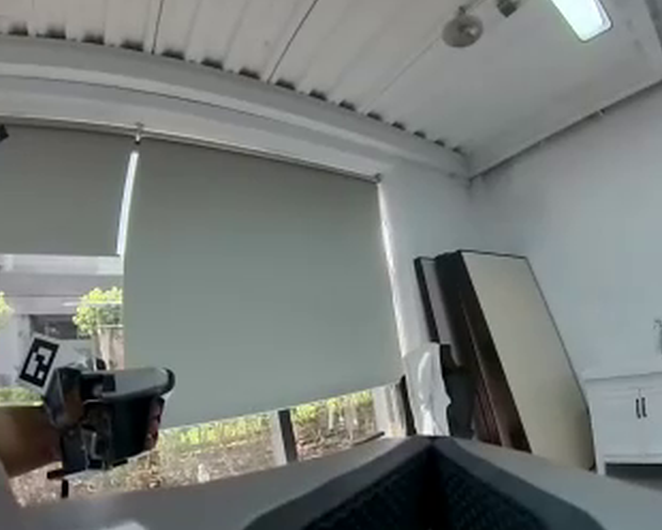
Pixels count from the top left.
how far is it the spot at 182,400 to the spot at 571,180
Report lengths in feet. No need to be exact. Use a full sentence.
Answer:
Between the spot at 182,400 and the spot at 571,180, the distance is 10 ft.
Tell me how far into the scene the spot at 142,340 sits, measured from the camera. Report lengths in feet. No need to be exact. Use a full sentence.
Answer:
The camera is separated from the spot at 142,340 by 6 ft.
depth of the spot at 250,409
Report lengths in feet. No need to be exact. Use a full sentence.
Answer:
From the lens, the spot at 250,409 is about 6 ft away.
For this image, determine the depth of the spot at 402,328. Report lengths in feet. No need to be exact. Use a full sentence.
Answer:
The distance from the camera to the spot at 402,328 is 8 ft.
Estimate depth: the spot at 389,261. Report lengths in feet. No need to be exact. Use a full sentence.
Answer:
Seen from the camera, the spot at 389,261 lies at a depth of 8 ft.
